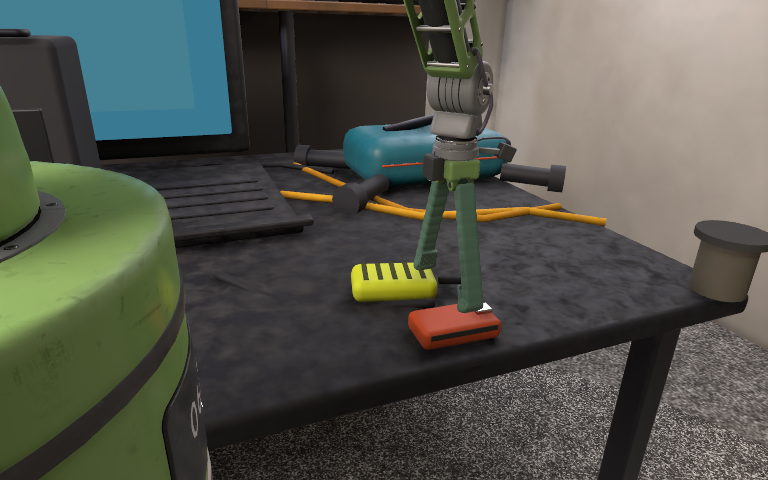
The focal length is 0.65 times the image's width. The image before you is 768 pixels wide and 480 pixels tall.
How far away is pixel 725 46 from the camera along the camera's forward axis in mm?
2122

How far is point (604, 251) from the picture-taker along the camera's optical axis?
3.902ft

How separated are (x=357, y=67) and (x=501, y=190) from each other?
1.466 metres

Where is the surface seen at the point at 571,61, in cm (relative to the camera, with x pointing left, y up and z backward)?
(-109.5, 104.2, -294.5)

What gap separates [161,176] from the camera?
160.7 centimetres

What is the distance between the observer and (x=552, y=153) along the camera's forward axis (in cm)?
319.5

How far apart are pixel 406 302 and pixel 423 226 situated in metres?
0.152

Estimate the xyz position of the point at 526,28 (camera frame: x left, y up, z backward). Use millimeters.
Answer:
(-925, 1374, -3275)

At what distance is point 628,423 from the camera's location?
122.4 centimetres

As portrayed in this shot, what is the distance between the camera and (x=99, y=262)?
222 millimetres

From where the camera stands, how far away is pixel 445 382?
77.7 centimetres

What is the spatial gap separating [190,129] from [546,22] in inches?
93.59

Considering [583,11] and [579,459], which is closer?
[579,459]

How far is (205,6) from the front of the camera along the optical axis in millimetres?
1562

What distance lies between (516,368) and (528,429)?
3.203 feet

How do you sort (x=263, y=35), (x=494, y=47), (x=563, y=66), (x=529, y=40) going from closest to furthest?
(x=263, y=35) < (x=563, y=66) < (x=529, y=40) < (x=494, y=47)

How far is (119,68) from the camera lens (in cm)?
152.9

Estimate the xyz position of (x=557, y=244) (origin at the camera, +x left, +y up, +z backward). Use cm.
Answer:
(-42.1, -1.1, -122.3)

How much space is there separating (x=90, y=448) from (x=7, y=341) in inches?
2.52

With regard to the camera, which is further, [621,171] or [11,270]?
[621,171]

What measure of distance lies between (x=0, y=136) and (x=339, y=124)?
8.761 ft

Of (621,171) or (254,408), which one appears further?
(621,171)

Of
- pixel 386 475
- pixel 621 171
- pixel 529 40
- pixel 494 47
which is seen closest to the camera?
pixel 386 475
